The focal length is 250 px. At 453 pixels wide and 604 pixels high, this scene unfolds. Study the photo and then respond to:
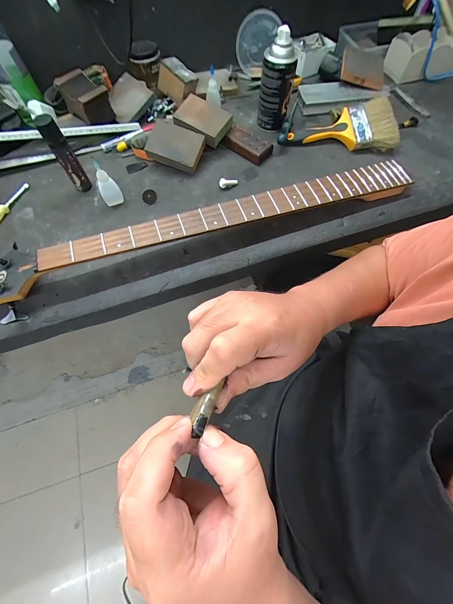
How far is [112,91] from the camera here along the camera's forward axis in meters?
0.627

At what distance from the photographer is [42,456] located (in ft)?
3.187

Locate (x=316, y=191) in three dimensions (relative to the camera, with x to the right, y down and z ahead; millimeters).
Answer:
(158, -194, 443)

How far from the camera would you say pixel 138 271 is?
42.3cm

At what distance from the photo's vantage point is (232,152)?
539 mm

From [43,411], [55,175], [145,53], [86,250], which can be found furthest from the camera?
[43,411]

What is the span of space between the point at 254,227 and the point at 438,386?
1.108ft

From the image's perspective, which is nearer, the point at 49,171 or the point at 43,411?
the point at 49,171

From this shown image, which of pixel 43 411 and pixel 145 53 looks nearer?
pixel 145 53

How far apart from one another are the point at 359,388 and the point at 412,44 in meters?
0.801

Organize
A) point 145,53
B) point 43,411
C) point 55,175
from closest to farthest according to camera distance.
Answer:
point 55,175 → point 145,53 → point 43,411

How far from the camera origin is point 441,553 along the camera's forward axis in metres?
0.155

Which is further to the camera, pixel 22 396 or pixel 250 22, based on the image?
pixel 22 396

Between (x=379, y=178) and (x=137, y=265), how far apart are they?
461mm

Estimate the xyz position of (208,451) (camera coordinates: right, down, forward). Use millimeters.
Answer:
(-11, 90, 154)

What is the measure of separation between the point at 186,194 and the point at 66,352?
91.5 centimetres

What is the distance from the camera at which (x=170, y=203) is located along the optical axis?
48.9 centimetres

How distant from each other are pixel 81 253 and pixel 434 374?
445 mm

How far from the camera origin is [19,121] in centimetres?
59.1

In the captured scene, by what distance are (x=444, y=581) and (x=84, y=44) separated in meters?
0.968

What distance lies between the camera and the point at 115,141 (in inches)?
21.59

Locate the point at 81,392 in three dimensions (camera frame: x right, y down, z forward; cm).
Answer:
(-59.7, 37.2, 104.2)

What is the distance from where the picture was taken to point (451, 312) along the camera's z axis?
217mm
